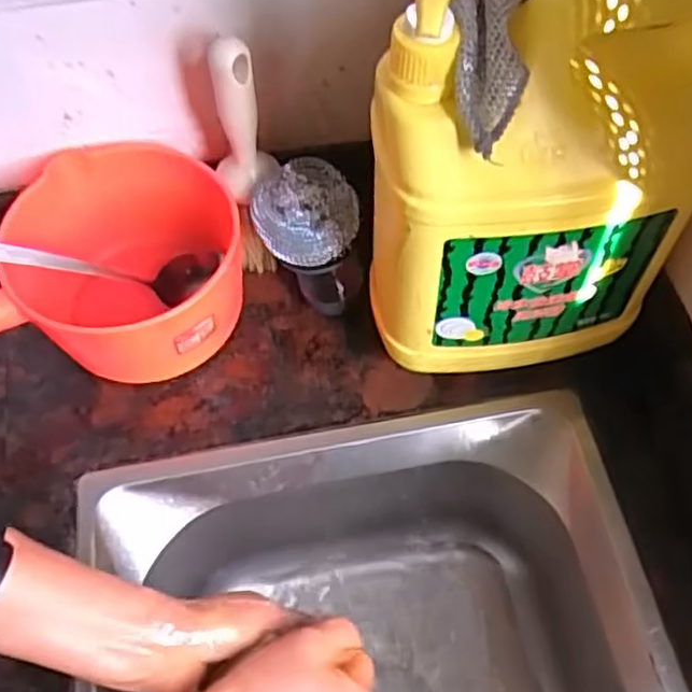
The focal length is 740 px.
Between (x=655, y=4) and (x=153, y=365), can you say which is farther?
(x=153, y=365)

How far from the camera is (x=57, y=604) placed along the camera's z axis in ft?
1.405

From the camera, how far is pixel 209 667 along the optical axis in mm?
474

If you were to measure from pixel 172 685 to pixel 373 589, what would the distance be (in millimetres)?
275

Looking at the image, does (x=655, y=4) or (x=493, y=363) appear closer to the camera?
(x=655, y=4)

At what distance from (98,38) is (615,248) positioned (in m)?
0.382

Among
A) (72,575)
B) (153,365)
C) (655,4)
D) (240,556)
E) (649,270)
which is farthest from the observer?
(240,556)

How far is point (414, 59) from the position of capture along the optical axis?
371 millimetres

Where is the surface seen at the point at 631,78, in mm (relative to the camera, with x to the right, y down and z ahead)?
(151, -142, 389)

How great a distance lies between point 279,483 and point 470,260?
246 millimetres

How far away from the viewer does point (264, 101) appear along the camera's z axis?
0.608 meters

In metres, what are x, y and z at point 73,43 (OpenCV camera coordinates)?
(-0.191, -0.213, 0.526)

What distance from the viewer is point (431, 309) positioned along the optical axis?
0.498m

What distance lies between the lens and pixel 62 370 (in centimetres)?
61.6

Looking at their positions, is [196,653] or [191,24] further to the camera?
[191,24]

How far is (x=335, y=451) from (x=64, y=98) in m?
0.338

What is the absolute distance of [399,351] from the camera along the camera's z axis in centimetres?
55.7

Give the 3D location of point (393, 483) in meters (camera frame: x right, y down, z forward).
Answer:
(0.044, 0.127, 0.683)

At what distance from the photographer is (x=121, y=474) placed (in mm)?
564

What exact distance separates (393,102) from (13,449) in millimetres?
405

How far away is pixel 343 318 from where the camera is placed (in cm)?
63.2

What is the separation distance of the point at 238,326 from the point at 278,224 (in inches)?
4.78

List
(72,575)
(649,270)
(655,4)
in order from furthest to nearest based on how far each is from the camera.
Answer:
(649,270) → (72,575) → (655,4)
